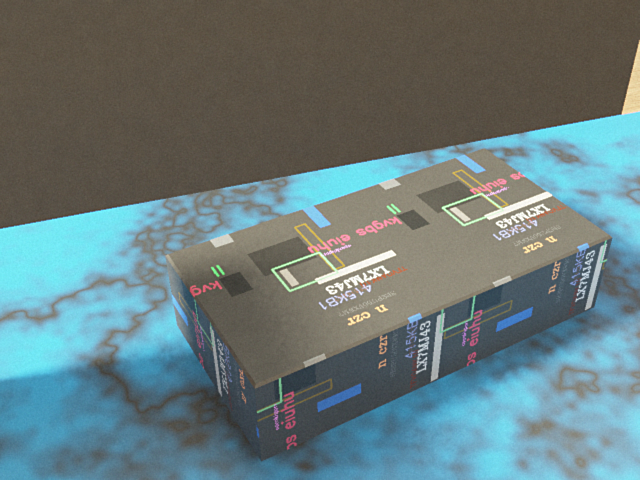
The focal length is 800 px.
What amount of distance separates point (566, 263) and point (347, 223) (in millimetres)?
73

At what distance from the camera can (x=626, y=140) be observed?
0.380 m

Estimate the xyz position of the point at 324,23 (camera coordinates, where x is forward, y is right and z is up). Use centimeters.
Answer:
(58.3, 0.3, 15.8)

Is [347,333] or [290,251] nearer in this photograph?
[347,333]

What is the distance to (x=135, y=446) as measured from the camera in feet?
0.791

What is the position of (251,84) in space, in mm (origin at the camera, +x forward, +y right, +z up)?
(594, -51, 115)

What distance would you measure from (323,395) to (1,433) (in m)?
0.101

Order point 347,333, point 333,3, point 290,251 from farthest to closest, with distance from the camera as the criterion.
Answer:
point 333,3
point 290,251
point 347,333

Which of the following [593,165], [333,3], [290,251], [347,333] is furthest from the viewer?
[333,3]

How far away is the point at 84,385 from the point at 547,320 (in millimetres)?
157

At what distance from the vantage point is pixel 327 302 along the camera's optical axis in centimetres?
24.2

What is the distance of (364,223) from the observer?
27.4cm

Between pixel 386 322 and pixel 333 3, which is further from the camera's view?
pixel 333 3

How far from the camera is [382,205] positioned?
0.926 feet

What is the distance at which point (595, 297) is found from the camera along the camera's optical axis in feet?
0.928

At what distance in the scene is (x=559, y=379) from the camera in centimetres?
26.0

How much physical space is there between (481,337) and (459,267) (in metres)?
0.025

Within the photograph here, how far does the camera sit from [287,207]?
340 mm

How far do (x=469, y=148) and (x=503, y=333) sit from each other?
13.4 cm

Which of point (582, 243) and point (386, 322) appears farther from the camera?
point (582, 243)

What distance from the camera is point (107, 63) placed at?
55.1cm

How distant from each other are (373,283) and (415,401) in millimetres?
40

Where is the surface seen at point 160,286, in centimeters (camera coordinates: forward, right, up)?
(30.0, -6.0, -1.7)
